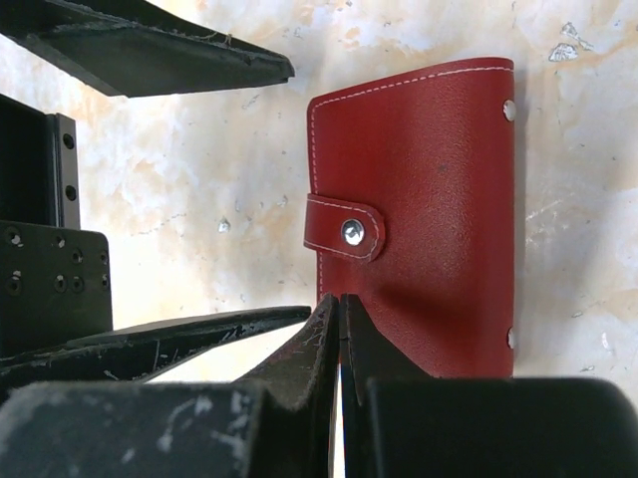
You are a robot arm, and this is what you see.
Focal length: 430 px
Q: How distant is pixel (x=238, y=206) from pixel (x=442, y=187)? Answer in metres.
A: 0.12m
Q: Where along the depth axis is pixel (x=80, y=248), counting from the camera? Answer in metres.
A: It's about 0.16m away.
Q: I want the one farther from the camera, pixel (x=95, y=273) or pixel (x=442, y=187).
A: Pixel (x=95, y=273).
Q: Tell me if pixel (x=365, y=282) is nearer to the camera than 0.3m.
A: yes
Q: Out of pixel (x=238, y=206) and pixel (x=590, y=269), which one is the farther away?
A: Pixel (x=238, y=206).
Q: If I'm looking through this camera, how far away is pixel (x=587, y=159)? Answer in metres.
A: It's 0.13m away.
